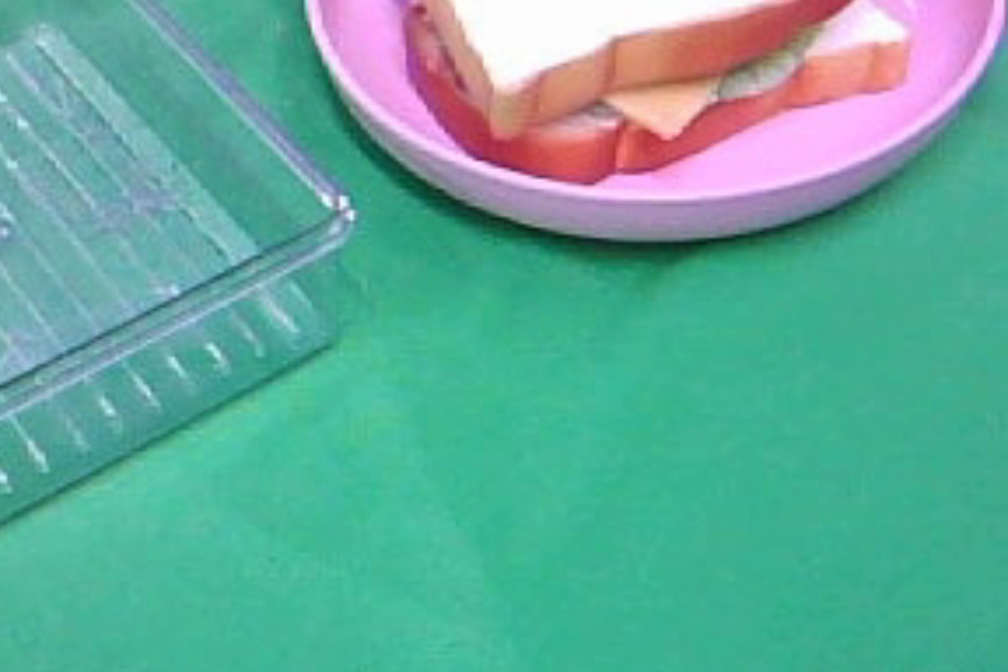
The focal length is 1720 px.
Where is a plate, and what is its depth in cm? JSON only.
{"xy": [796, 162], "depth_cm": 50.2}
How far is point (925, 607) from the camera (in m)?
0.41
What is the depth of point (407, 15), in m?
0.52
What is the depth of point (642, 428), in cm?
44.9
